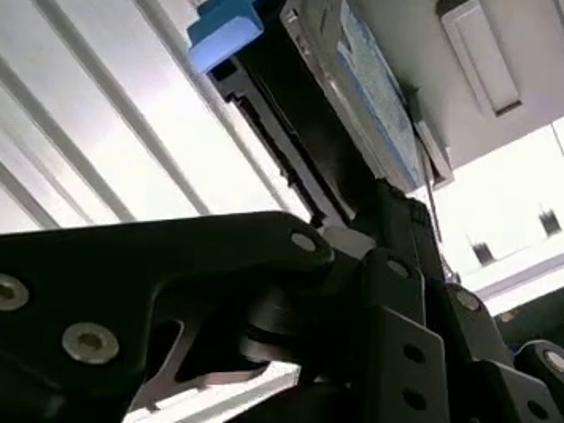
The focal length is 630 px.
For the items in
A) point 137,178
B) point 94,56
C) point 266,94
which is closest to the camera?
point 266,94

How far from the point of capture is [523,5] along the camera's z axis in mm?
273

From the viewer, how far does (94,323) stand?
7.9cm

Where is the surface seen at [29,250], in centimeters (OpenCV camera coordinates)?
(-3.3, 0.5, 8.6)

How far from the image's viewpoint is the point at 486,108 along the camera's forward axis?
0.944ft

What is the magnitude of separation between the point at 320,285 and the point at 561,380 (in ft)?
0.152

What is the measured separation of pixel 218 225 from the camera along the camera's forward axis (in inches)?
4.23

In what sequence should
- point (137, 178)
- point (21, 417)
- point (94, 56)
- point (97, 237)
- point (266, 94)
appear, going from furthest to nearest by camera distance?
point (137, 178) > point (94, 56) > point (266, 94) > point (97, 237) > point (21, 417)

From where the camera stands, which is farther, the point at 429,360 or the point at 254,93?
the point at 254,93

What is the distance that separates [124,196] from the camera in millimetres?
345

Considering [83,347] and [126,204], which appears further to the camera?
[126,204]

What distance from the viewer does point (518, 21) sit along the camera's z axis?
0.276 meters

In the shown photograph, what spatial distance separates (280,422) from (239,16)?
0.086 metres

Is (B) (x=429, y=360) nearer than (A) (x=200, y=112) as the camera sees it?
Yes

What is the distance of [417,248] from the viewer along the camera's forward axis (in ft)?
0.445

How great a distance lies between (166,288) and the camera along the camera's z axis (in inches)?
3.56

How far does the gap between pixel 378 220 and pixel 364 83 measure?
66mm

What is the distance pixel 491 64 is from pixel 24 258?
24.4cm

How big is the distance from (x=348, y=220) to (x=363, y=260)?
46mm

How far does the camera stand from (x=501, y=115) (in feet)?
0.940

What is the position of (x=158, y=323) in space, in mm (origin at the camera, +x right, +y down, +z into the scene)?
(-18, 17, 94)

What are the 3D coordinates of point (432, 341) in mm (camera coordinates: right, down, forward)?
(24, 20, 95)

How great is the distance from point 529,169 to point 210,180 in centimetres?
16.6
